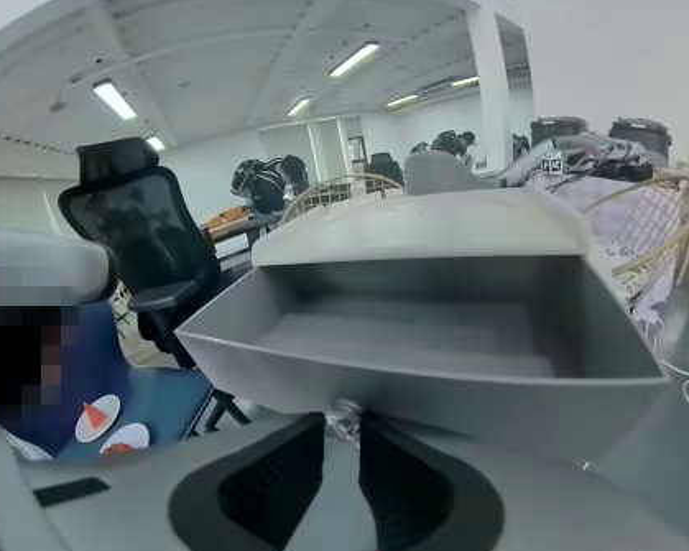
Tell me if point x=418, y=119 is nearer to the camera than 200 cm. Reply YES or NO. NO
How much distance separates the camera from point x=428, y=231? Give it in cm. 16.8
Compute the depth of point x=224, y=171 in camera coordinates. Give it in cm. 526.3
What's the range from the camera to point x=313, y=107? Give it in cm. 526.5
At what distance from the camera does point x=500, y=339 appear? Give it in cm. 15.0
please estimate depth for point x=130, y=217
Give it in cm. 73.4
